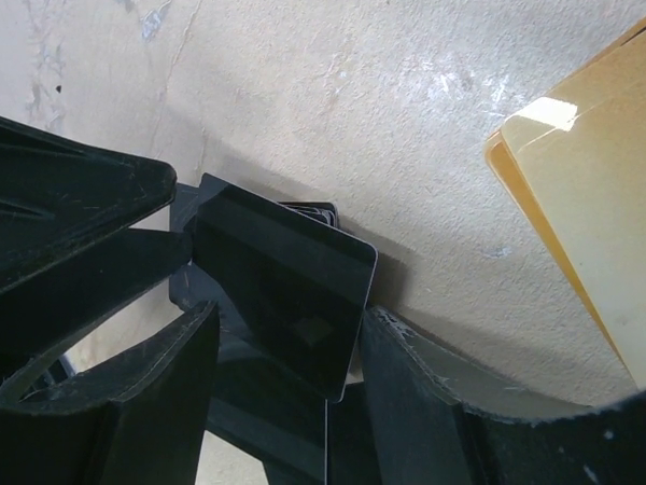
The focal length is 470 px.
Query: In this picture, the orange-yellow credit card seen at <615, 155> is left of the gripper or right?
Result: right
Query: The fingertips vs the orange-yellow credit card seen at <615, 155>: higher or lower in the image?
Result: lower
